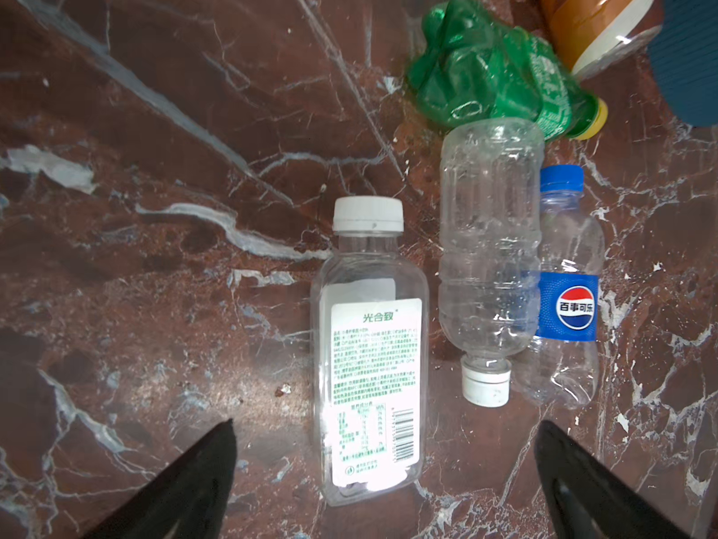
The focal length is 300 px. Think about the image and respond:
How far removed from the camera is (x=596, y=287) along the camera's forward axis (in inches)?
7.46

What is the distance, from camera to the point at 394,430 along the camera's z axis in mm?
172

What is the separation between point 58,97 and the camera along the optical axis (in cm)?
15.4

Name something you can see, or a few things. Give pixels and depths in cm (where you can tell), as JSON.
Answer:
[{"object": "labelled bottle", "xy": [370, 355], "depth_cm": 16.6}, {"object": "clear bottle", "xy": [486, 261]}]

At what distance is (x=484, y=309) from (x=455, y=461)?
0.142m

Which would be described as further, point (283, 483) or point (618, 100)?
point (618, 100)

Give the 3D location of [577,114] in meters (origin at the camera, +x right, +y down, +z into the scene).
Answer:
(0.160, -0.106, 0.207)

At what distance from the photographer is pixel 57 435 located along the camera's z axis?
6.49 inches

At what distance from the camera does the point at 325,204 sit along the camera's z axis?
0.192 m

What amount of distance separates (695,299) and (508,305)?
34.7 cm

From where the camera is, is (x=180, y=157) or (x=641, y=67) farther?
(x=641, y=67)

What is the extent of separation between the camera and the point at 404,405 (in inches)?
6.83

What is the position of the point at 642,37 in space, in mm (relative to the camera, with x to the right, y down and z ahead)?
(185, -141, 180)

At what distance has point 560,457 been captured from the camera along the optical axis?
2.98 inches

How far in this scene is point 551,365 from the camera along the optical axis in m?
0.191

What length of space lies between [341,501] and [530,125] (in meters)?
0.223

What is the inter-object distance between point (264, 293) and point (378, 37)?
167 mm

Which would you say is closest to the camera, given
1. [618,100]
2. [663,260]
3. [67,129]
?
[67,129]
